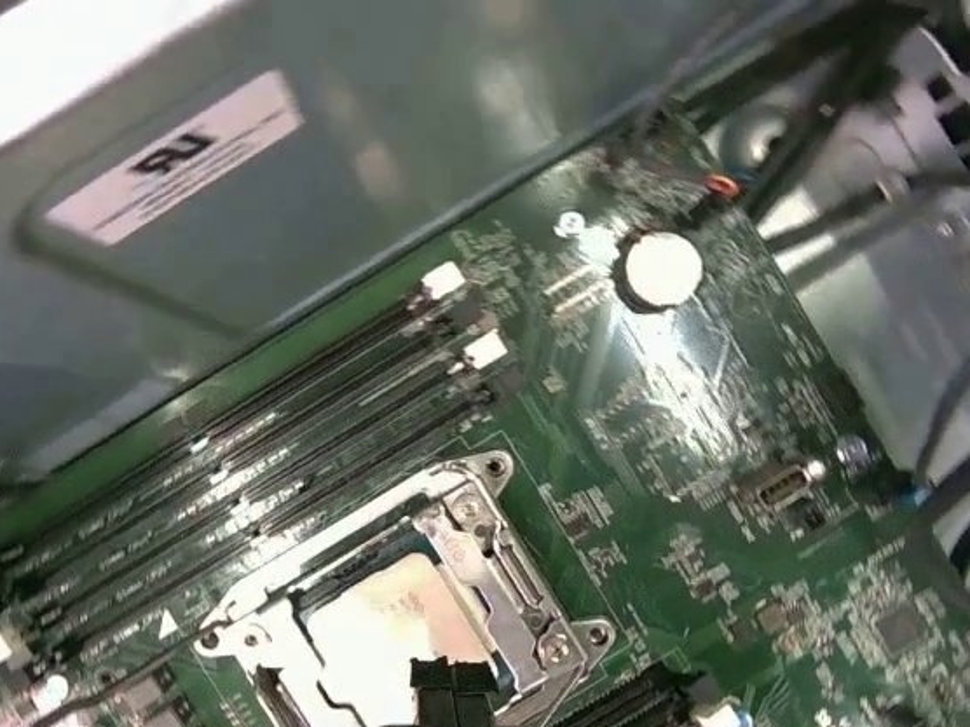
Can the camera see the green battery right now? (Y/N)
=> N
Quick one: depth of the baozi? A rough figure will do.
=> I don't see any baozi in this image.
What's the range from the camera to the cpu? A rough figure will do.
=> 188 mm
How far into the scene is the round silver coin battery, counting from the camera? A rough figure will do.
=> 186 mm
